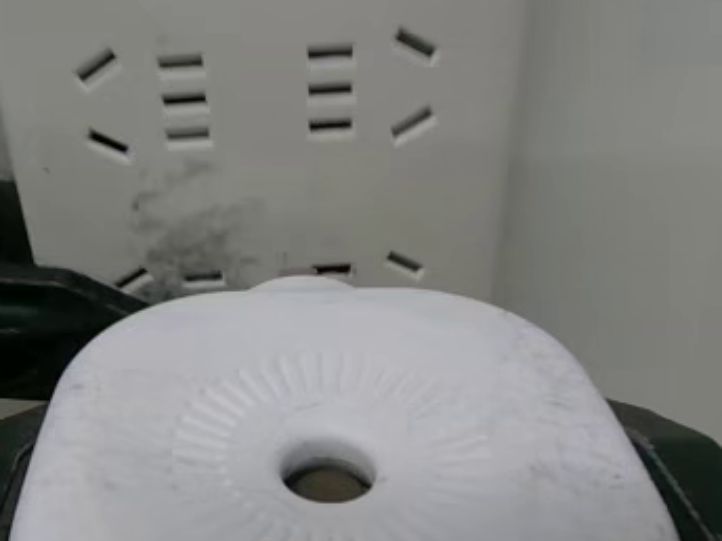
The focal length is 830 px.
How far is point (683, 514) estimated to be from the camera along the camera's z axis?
0.072 meters

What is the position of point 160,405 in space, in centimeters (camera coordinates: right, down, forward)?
(-1.9, 1.3, 7.4)

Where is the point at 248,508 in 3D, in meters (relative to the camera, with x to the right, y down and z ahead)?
(-0.009, 0.020, 0.065)

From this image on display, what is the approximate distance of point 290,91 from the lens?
0.480 ft

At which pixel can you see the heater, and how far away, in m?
[347, 523], 0.066 m

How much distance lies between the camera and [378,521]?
66mm

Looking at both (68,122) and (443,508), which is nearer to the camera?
(443,508)

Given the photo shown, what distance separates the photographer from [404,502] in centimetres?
6.8

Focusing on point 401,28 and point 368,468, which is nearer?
point 368,468

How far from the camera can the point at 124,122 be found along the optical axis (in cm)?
14.4

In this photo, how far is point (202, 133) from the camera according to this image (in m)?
0.148

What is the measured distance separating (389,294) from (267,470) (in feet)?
0.102

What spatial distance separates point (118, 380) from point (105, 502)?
0.016 metres

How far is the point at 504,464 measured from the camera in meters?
0.072

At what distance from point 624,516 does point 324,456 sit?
0.026 metres

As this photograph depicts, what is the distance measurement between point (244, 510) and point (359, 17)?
0.098 m

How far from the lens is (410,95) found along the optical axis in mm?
150
